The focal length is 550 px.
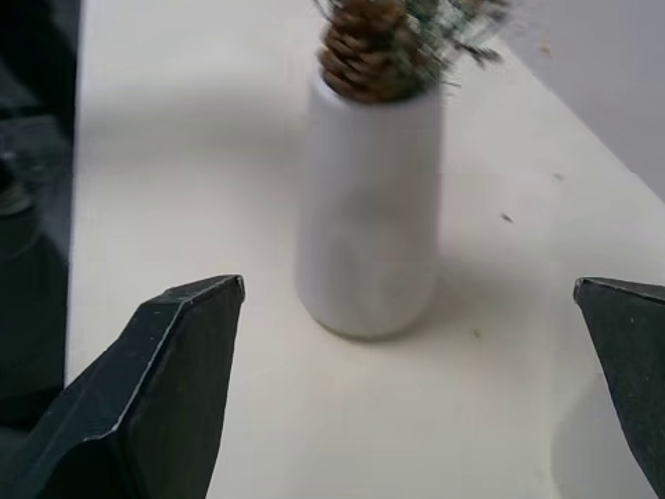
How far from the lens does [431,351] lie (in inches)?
11.59

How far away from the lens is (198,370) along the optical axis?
0.078 meters

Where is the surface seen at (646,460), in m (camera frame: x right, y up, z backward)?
(0.046, -0.031, -0.078)

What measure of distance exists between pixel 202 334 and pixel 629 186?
398mm

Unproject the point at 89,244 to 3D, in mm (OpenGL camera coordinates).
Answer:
(-148, 3, -342)

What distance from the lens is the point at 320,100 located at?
0.691ft

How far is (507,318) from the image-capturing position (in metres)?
0.310

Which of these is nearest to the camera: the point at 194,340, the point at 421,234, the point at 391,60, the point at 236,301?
the point at 194,340

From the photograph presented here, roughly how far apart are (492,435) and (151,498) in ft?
0.764

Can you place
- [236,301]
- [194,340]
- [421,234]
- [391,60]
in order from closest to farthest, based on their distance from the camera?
1. [194,340]
2. [236,301]
3. [391,60]
4. [421,234]

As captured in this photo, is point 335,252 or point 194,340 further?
point 335,252

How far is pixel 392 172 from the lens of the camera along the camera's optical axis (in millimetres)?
217

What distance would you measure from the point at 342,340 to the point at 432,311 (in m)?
0.056

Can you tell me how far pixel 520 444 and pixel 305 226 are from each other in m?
0.148

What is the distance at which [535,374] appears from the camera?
287mm

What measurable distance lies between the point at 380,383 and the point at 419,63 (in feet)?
0.528

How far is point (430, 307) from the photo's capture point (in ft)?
1.025

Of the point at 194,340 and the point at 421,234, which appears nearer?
the point at 194,340

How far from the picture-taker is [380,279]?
0.254m

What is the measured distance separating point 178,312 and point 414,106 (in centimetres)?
15.2

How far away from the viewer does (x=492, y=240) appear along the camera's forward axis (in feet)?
1.142

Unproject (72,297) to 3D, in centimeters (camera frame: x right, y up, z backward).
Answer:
(-14.5, -2.7, -31.5)

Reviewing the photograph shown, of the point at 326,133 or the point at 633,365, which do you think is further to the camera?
the point at 326,133
